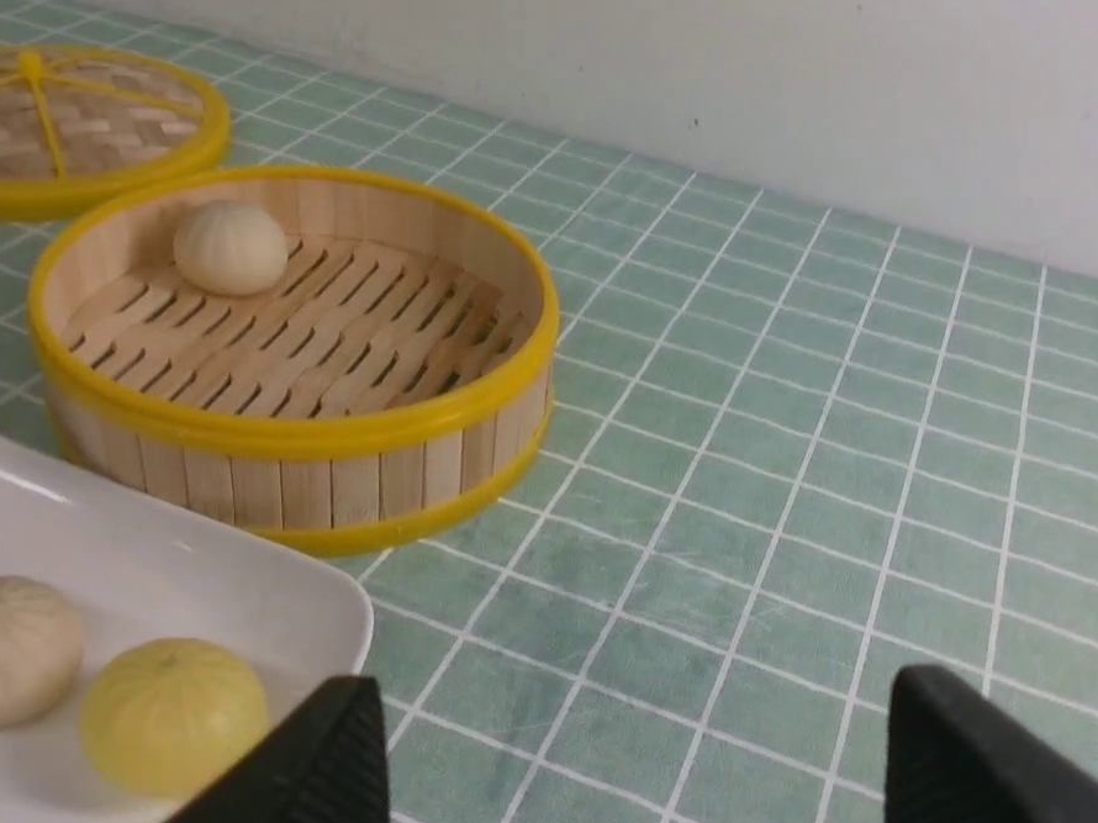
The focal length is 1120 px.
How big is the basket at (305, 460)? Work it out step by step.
True size ≈ 22.8 cm
Opposite edges: (40, 260), (543, 428)
Size in the image = √((543 − 40)² + (428 − 260)²) = 530 px
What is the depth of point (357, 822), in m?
0.104
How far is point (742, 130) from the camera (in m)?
0.761
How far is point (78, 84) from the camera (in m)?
0.693
